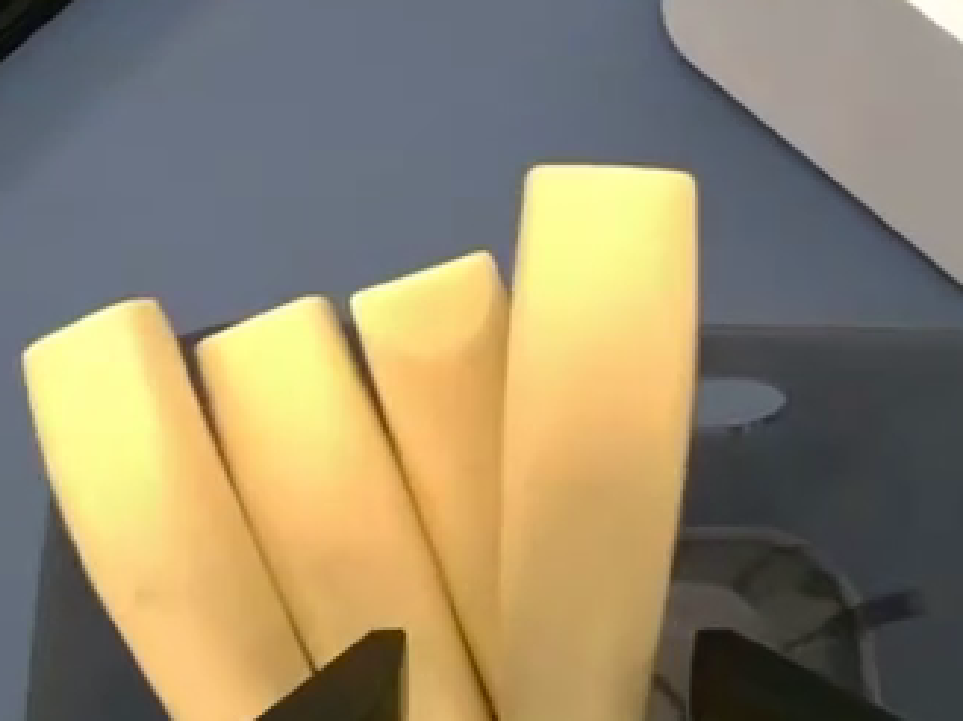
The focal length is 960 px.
Q1. How far should the hand move laterally to line up with the pale yellow handles seen at (599, 466)?
A1. Right 5 millimeters

Q2. Please report the up or down distance, in the wrist camera image, between the gripper's pointing line and the pale yellow handles seen at (599, 466).
A2. Up 24 millimeters

Q3. So how far away from us is the pale yellow handles seen at (599, 466) in this picture?
A3. Approx. 102 millimeters

